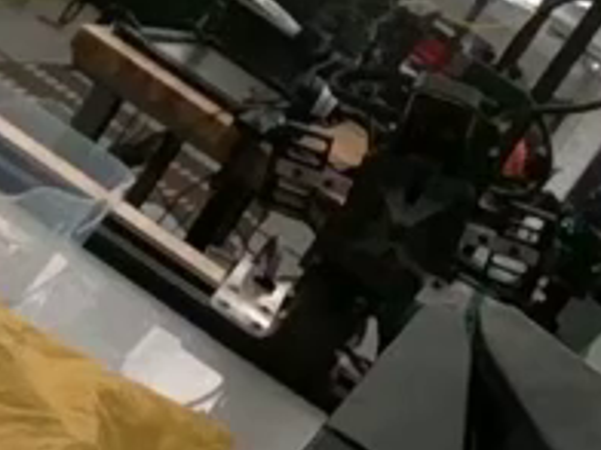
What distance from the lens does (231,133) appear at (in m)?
1.791

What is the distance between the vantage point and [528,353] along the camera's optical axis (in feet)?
0.293

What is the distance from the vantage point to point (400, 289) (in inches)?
29.87

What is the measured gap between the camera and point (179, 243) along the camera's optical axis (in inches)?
35.95

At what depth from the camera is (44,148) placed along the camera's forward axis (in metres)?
0.791

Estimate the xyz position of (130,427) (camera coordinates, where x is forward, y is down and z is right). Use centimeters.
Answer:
(53.2, 10.5, -8.7)

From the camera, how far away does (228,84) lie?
210.1cm

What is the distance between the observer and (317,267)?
2.542 ft

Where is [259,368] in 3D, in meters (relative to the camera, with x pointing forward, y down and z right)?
(0.773, 0.110, -0.030)

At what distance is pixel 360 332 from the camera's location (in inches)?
30.88

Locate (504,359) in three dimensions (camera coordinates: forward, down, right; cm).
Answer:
(8.8, 1.2, 1.8)

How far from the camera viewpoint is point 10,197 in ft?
2.537

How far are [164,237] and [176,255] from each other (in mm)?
43
